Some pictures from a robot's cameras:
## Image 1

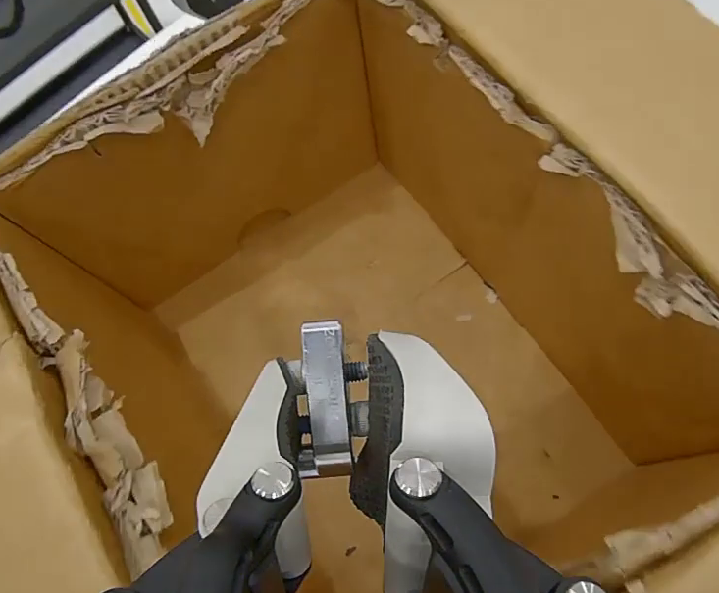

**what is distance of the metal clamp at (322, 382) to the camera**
Depth: 4.6 inches.

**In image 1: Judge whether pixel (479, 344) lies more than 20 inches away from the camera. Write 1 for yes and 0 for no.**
0

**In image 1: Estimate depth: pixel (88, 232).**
Depth: 11.0 inches.

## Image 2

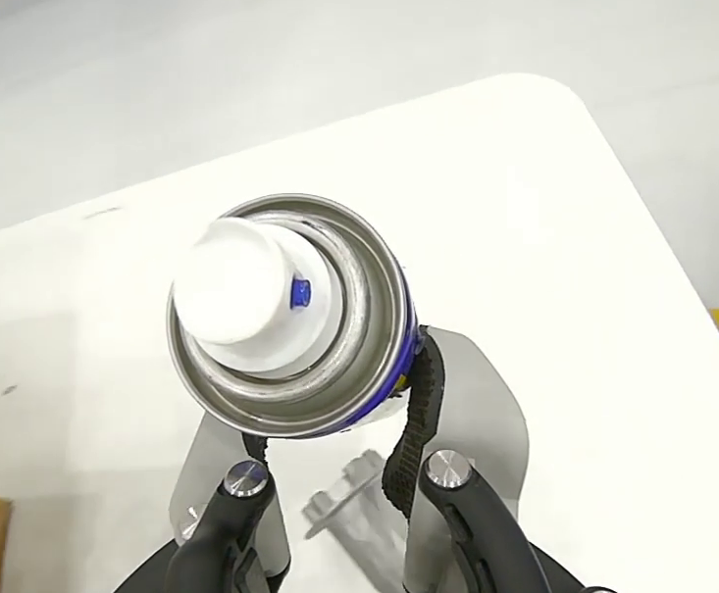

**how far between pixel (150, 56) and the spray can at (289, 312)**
My estimate is 77.0 inches.

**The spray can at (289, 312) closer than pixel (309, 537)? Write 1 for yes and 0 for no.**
1

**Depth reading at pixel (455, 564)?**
The depth is 3.0 inches.

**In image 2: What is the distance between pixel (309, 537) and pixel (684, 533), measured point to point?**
I get 7.4 inches.

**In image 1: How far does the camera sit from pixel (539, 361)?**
It's about 12.3 inches away.

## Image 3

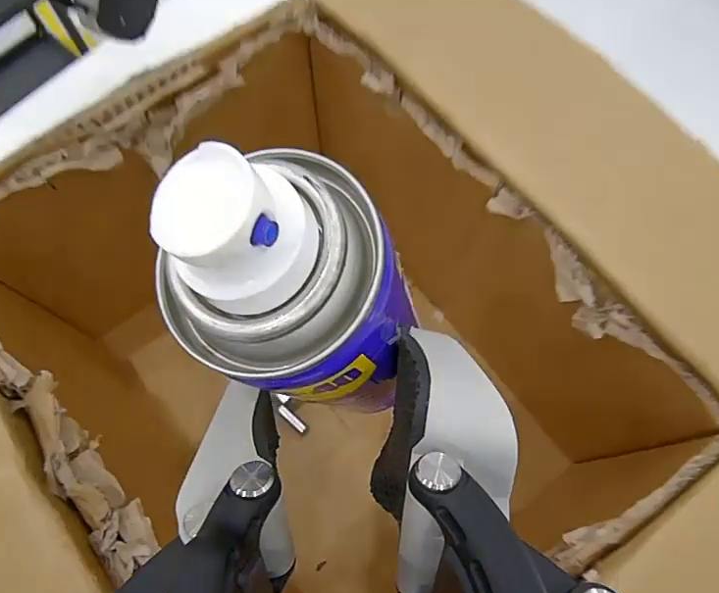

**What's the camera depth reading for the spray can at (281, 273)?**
Maybe 3.2 inches.

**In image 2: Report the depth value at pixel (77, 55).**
71.6 inches, roughly.

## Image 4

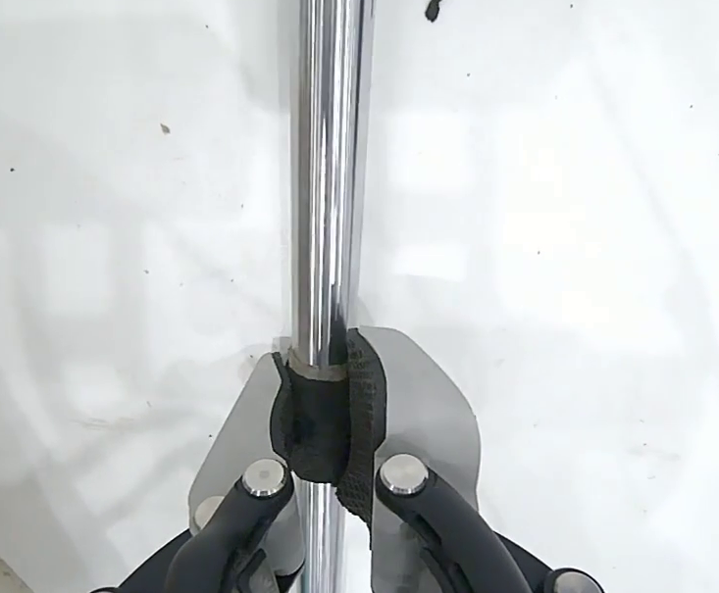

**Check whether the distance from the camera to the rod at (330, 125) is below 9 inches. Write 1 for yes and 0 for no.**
1

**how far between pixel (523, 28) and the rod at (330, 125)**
Just about 1.8 inches.

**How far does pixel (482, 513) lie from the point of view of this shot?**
It's roughly 5.7 inches from the lens.

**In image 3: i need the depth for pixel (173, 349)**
14.0 inches, roughly.

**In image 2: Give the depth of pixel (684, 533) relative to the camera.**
Depth: 7.9 inches.

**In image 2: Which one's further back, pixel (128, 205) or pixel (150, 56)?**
Pixel (150, 56), it's more distant.

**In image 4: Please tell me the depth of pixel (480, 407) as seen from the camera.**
The camera is 5.2 inches from pixel (480, 407).

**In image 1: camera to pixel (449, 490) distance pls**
That's 3.1 inches.

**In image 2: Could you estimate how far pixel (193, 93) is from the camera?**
It's 62.1 inches away.

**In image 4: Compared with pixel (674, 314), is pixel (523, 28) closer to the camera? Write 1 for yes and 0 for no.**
1

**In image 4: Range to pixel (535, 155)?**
Around 4.3 inches.

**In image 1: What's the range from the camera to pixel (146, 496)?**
6.8 inches.

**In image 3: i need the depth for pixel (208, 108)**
10.7 inches or so.

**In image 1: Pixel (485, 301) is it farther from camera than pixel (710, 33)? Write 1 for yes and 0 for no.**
1

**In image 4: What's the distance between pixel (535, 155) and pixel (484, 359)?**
About 2.1 inches apart.

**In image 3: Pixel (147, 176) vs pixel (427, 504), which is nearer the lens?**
pixel (427, 504)

